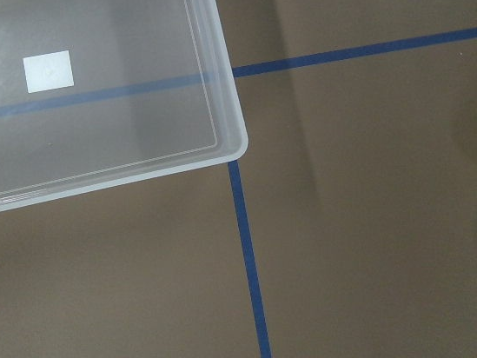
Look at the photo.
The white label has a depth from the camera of 15.3 inches.
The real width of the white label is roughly 1.7 inches.
